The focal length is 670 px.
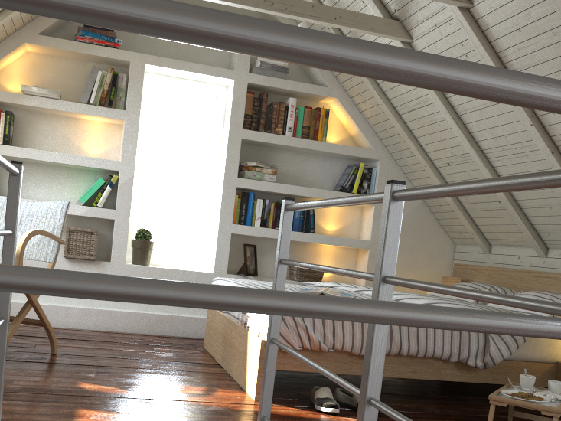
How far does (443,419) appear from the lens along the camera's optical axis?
2.89 metres

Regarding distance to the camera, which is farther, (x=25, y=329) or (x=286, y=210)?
(x=25, y=329)

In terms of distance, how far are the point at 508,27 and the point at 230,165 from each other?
2.12 m

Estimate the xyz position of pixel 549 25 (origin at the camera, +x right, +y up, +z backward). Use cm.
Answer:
(112, 76, -294)

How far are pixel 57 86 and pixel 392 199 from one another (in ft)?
12.3

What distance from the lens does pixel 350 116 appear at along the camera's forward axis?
4.94 m

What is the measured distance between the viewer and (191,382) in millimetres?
3064

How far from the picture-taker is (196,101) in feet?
16.4

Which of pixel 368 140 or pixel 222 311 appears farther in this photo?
pixel 368 140

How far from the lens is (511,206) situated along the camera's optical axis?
4033 mm

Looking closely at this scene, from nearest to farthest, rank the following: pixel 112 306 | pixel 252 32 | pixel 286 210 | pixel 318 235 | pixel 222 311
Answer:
1. pixel 252 32
2. pixel 286 210
3. pixel 222 311
4. pixel 112 306
5. pixel 318 235

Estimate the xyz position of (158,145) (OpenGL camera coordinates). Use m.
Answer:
(-0.88, 0.47, -4.92)

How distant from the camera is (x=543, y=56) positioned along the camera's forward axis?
309cm

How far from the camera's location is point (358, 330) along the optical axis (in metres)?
2.91

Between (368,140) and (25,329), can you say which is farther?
(368,140)

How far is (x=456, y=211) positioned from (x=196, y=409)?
2.71 m

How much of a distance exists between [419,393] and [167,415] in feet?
4.94

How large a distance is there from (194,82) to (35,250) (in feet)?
6.32

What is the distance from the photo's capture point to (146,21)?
0.42 m

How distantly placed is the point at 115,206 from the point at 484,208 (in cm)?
242

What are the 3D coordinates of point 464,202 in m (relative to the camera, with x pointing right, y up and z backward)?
(1.23, 0.05, -4.57)

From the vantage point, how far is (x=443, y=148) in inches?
170

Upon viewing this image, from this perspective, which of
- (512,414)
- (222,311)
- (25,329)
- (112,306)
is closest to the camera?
(512,414)
